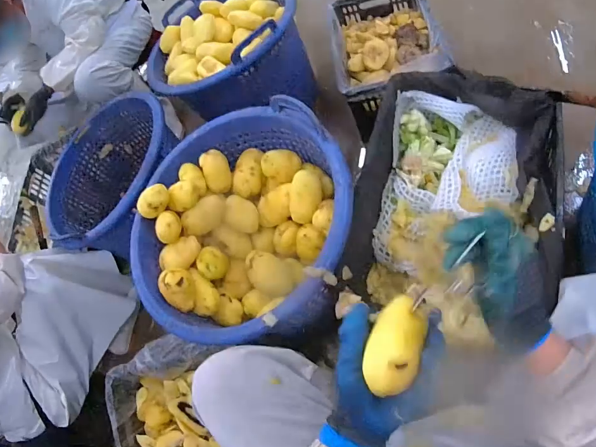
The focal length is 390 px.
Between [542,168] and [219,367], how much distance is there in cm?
60.3

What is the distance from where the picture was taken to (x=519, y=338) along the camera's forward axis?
11.81 inches

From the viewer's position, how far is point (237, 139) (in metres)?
0.795

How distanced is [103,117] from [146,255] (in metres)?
0.564

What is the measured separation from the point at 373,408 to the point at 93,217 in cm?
108.3

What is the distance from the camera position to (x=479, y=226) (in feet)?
1.097

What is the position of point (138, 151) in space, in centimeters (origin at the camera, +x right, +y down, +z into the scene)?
(-52.8, -23.9, 119.7)

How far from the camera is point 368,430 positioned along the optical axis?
33.5 cm

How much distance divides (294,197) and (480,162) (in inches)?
13.93

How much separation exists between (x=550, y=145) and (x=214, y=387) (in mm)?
659

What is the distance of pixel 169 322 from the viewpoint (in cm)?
65.7

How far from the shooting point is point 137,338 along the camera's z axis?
44.55 inches

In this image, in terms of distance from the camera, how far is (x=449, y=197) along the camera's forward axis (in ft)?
2.158

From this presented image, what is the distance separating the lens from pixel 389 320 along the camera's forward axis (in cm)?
36.6

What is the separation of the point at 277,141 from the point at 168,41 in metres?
0.545

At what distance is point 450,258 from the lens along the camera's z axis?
1.123 feet

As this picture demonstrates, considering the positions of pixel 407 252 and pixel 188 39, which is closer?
pixel 407 252

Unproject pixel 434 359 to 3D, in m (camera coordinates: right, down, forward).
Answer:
(0.142, 0.143, 0.373)

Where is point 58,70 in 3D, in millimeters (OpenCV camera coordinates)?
(-702, -447, 911)

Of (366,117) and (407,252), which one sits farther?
(366,117)
